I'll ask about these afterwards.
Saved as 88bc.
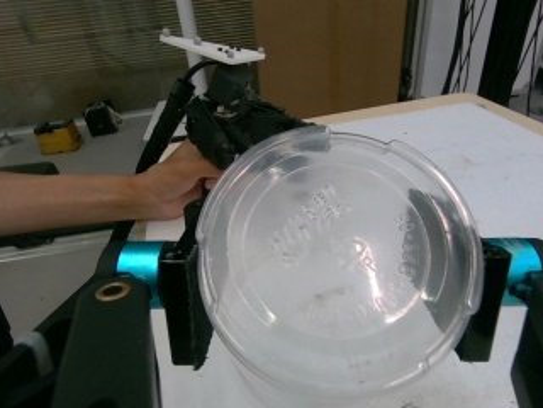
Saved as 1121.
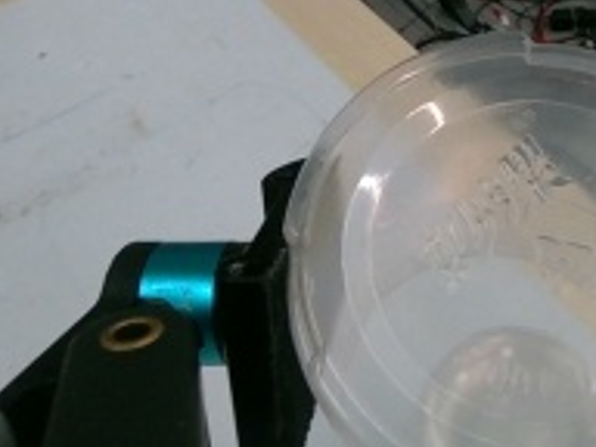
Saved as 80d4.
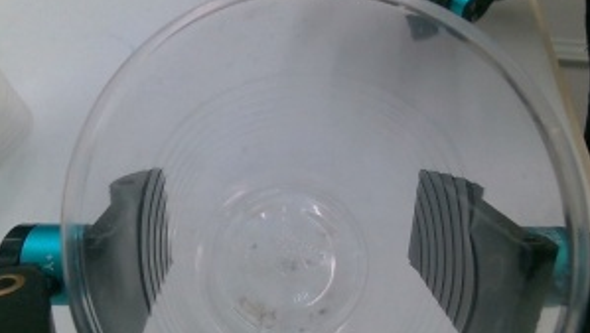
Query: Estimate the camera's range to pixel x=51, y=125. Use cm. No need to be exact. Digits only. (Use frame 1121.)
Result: 48
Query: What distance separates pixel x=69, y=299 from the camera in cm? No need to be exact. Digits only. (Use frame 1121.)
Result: 41
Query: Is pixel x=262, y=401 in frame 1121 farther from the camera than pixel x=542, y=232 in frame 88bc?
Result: no
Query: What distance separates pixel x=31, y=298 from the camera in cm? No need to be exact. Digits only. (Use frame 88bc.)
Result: 113
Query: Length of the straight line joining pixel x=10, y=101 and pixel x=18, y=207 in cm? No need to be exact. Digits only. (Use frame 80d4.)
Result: 7
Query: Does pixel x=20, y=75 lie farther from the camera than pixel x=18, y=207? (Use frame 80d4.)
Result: yes
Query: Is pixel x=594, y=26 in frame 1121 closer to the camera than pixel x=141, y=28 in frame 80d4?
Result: no
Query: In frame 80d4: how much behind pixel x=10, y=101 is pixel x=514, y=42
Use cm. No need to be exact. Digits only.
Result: 6
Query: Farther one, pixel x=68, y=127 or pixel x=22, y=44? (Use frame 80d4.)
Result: pixel x=22, y=44
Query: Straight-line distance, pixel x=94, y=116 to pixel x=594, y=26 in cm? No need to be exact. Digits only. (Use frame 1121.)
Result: 119
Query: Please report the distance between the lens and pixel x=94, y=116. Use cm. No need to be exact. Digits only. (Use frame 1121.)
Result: 48
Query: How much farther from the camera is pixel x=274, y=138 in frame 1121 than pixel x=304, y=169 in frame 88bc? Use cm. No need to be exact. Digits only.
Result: 37
